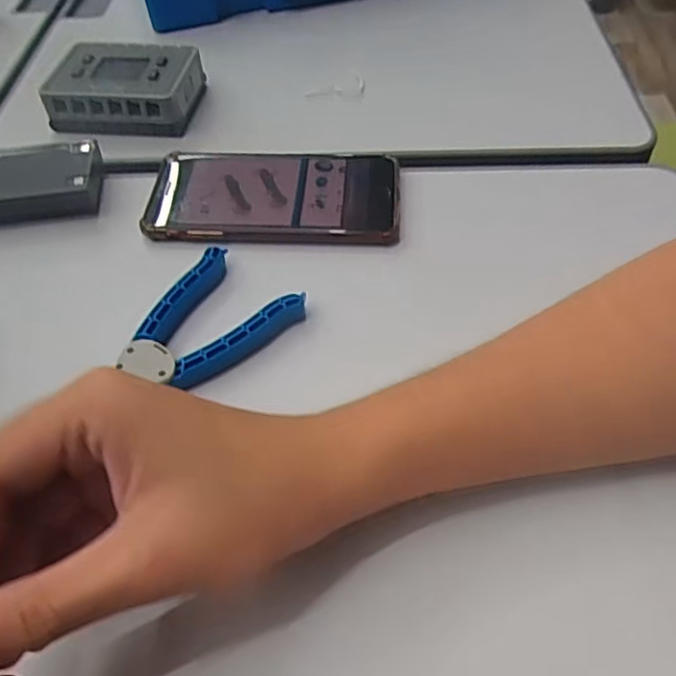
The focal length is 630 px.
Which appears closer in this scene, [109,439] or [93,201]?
[109,439]

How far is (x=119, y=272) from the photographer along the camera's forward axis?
38.4 centimetres

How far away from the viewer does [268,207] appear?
1.300 feet

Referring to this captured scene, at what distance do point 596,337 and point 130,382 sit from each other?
18.3 centimetres

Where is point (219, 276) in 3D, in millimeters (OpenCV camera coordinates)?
(-68, -35, 363)

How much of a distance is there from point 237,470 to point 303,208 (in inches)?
8.54

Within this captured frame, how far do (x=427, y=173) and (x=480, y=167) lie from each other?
3.5cm

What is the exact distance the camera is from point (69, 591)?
19.5 cm

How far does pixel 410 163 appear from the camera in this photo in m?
0.43

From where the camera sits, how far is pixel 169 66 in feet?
1.52

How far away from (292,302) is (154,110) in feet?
0.67

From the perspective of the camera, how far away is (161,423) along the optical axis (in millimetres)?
214

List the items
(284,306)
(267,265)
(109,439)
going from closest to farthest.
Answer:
(109,439), (284,306), (267,265)

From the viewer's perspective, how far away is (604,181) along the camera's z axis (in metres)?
0.43

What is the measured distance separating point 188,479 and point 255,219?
8.45 inches

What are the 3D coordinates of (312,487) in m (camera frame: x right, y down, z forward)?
(-0.009, 0.054, 0.227)

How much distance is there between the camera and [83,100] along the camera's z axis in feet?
1.46

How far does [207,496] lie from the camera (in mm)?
210

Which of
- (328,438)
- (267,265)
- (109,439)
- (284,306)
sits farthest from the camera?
(267,265)

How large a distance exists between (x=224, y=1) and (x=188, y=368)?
1.322ft

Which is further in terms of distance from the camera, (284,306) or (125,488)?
(284,306)

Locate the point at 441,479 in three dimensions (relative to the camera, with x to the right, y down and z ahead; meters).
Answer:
(0.042, 0.057, 0.254)
